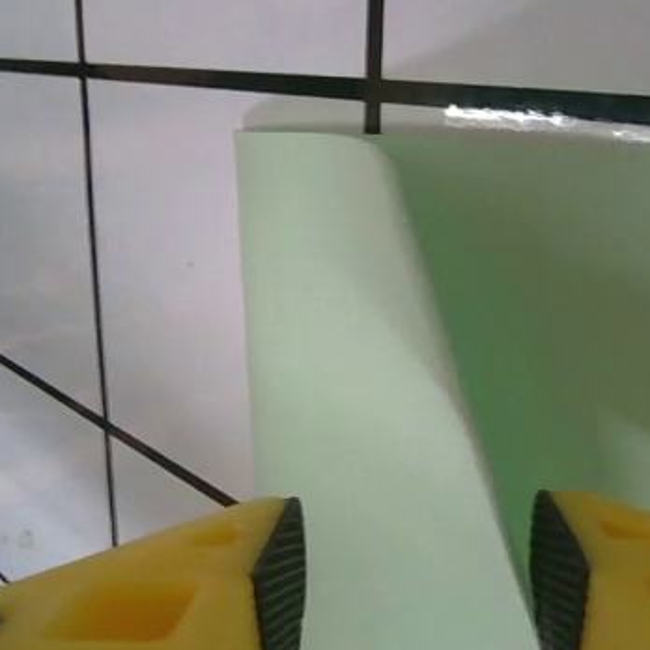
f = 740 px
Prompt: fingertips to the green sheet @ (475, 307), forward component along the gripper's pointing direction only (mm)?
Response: About 38mm

